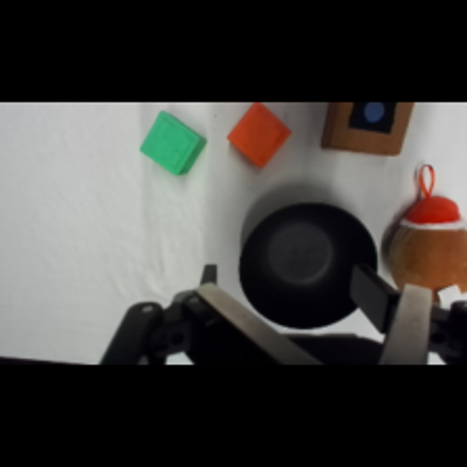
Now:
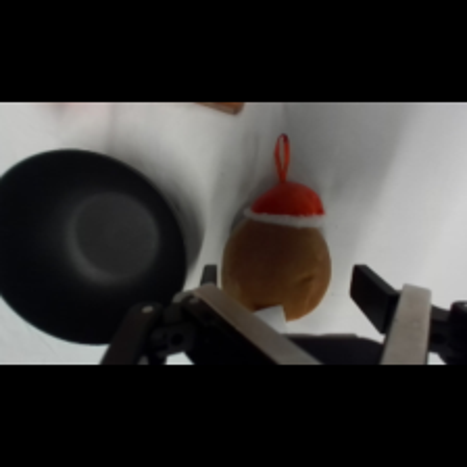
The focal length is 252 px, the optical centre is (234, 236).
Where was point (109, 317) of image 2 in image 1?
[308, 307]
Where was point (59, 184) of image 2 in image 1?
[273, 222]
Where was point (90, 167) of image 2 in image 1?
[298, 209]
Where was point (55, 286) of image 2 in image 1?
[267, 289]
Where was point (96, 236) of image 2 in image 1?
[285, 252]
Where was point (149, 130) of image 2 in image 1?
[323, 176]
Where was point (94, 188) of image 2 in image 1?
[287, 220]
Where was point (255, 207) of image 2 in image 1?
[416, 220]
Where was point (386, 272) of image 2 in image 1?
out of view
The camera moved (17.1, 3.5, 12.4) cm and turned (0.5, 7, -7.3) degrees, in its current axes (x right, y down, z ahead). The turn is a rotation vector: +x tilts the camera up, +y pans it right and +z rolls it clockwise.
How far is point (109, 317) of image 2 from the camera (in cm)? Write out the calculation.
Match in image 1: (308, 307)
Lens distortion: small
With the camera's turn undone = (308, 307) rotated by (-0.5, -7, 7.3) degrees = (266, 314)
Parallax in x = 266 - 109 = 157 px
Pixels from centre = 266 - 234 = 32 px
Depth = (focal length * move right - pixels from centre * move ahead) / parallax = (252 * 17.1 - 32 * 12.4) / 157 = (4309.2 - 396.8) / 157 = 3912.4 / 157 = 24.9 cm
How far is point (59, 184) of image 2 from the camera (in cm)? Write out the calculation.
Match in image 1: (273, 222)
Lens distortion: small
With the camera's turn undone = (273, 222) rotated by (-0.5, -7, 7.3) degrees = (243, 227)
Parallax in x = 243 - 59 = 184 px
Pixels from centre = 243 - 234 = 9 px
Depth = (focal length * move right - pixels from centre * move ahead) / parallax = (252 * 17.1 - 9 * 12.4) / 184 = (4309.2 - 111.6) / 184 = 4197.6 / 184 = 22.8 cm
